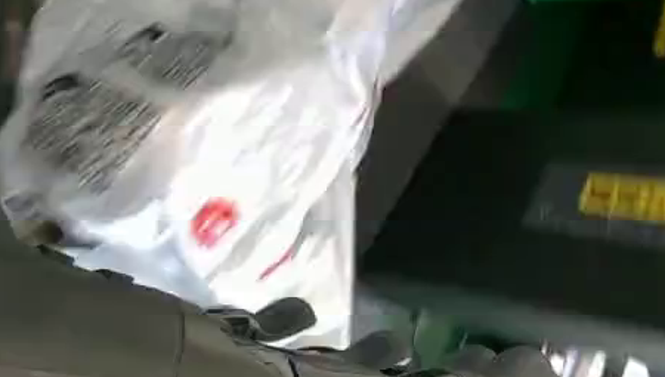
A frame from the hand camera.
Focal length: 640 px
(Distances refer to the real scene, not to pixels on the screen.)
The distance of the point at (578,256) from the point at (370,221) is about 13.1 centimetres.
The distance of the point at (401,155) from the point at (501,296) is about 13.0 centimetres.
Of the pair the point at (401,155) and the point at (578,256), the one farther out is the point at (401,155).
